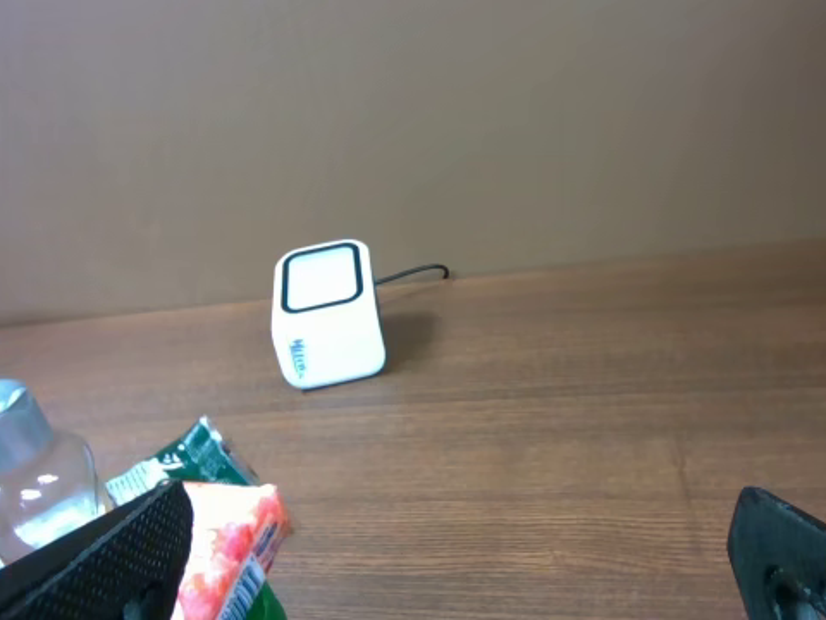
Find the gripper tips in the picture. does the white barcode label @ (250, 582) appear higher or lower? lower
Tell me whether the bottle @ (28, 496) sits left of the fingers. yes
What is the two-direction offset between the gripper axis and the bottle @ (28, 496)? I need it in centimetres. 16.3 cm to the left; 7.9 cm down
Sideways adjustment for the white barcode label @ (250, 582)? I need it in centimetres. 7.3 cm to the left
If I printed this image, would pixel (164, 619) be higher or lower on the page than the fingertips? lower
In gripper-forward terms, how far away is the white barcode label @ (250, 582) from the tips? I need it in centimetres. about 6.3 cm
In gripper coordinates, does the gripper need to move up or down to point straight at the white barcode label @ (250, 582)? down
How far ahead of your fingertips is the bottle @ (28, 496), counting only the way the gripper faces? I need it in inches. about 3.4 in
